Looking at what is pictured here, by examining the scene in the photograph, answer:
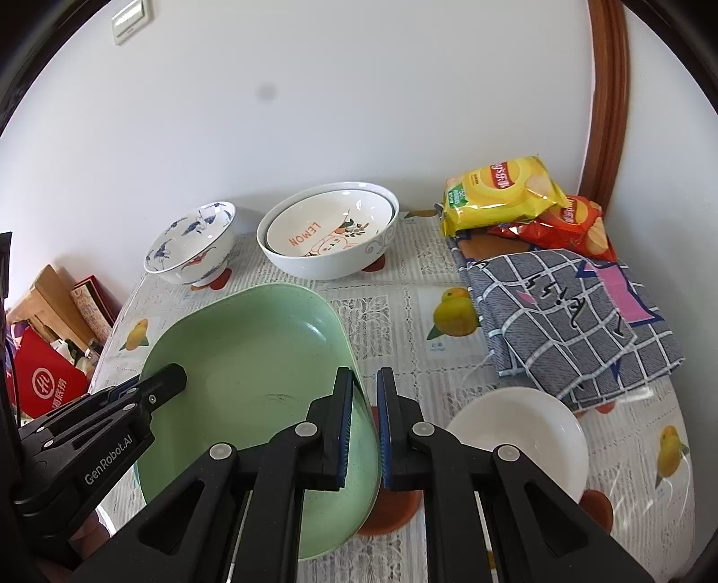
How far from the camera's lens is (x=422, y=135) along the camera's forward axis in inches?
14.90

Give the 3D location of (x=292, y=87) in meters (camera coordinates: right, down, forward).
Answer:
(-0.109, -0.331, 0.311)

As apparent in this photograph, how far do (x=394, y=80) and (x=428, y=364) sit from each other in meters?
0.399

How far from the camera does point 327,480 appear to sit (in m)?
0.063

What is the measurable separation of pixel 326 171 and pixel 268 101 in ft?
0.527

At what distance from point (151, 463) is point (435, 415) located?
8.96 inches

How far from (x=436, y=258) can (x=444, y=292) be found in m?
0.068

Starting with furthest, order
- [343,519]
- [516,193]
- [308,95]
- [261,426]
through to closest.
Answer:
[308,95] → [516,193] → [261,426] → [343,519]

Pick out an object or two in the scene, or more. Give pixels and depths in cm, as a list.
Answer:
- pale green plate [251, 367]: 15.1 cm
- orange-brown dish [390, 511]: 16.7 cm
- white dish [529, 430]: 17.7 cm
- blue-and-white bowl [190, 244]: 43.1 cm
- grey checked cloth [565, 314]: 24.3 cm
- white bowl [330, 235]: 41.0 cm

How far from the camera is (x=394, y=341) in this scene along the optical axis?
0.291 metres

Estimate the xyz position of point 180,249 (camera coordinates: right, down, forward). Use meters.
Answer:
(-0.338, -0.104, 0.418)

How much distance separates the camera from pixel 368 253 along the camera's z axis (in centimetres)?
31.1

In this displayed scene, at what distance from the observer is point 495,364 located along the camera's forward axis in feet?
0.809

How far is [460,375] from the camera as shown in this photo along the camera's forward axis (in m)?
0.254

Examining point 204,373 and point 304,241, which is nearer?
point 204,373

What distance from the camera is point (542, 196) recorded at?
278mm

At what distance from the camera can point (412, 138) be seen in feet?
1.256
